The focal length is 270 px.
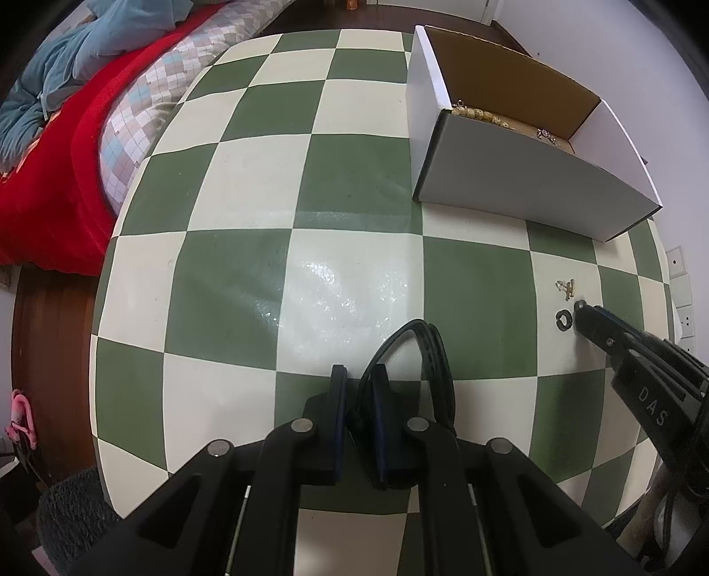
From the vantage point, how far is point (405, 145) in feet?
0.544

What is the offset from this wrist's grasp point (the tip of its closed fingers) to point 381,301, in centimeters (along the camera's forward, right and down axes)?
(1.1, 1.3, -3.4)

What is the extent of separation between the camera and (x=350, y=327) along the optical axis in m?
0.139

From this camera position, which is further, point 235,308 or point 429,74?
point 235,308

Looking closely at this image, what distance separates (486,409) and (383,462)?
94 mm

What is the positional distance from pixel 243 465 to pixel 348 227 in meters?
0.128

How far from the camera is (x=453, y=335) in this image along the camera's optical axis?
13.9 cm

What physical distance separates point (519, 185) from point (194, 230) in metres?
0.199

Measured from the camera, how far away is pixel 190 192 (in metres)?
0.157

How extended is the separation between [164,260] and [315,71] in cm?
21.4

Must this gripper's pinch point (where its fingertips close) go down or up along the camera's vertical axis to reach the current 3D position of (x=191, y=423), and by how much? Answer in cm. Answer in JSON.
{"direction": "down", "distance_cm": 3.7}

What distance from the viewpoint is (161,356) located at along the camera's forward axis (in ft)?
0.436

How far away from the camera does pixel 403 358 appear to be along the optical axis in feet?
0.445

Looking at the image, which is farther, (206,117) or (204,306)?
(206,117)

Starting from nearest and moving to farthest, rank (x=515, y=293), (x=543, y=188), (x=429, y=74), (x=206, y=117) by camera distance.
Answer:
(x=429, y=74) < (x=543, y=188) < (x=515, y=293) < (x=206, y=117)

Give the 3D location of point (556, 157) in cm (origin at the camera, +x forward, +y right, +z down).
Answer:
(9.2, 9.8, -7.0)

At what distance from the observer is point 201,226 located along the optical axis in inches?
5.94

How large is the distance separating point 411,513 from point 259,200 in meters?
0.209

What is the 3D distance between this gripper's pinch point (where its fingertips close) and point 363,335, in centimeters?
1.9

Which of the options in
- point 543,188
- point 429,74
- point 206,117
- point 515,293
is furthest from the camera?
point 206,117

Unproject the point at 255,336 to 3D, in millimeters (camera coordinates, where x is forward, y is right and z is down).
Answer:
(137, -54, 19)

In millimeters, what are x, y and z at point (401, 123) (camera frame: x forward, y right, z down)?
(171, 33, -132)

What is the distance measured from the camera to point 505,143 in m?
0.095

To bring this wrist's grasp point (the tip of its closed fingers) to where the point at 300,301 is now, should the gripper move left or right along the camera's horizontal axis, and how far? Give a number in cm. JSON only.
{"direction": "left", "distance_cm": 2.9}

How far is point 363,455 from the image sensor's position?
12.1 cm

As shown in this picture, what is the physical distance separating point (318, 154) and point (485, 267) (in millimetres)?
129
